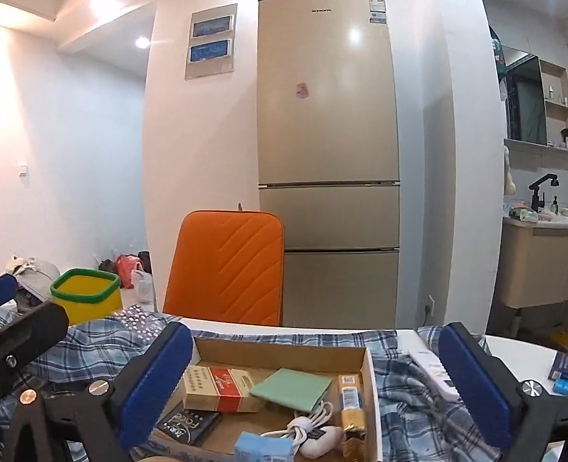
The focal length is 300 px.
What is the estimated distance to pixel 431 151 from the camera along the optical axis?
4.299 ft

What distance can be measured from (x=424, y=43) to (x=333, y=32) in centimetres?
61.8

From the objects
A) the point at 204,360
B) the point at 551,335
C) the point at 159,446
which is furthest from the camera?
the point at 551,335

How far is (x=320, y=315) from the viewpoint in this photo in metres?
1.139

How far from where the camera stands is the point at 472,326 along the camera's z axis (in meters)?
1.103

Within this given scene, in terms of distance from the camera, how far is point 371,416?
234 mm

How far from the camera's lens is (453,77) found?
0.954 m

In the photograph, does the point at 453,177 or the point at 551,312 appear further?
the point at 551,312

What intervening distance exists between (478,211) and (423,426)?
1.059m

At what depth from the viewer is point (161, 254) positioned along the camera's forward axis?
5.986 ft

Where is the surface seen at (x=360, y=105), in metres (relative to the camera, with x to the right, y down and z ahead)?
(0.265, -0.456, 0.983)

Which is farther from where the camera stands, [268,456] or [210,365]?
[210,365]

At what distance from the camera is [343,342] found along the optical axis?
436 millimetres

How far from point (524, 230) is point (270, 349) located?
122.2 centimetres

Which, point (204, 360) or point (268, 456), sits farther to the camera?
point (204, 360)

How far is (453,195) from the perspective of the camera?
41.63 inches

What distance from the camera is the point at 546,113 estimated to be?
45.93 inches

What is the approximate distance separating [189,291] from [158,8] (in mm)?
2035

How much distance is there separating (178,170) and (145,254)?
5.294ft

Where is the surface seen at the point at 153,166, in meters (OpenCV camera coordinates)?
(-0.834, -0.405, 1.729)

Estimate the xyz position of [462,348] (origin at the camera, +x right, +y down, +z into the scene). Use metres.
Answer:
(0.059, 0.040, 0.081)

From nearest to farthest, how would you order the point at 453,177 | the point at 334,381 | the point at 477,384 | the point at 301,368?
the point at 477,384, the point at 334,381, the point at 301,368, the point at 453,177

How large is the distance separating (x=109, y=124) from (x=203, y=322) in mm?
3167
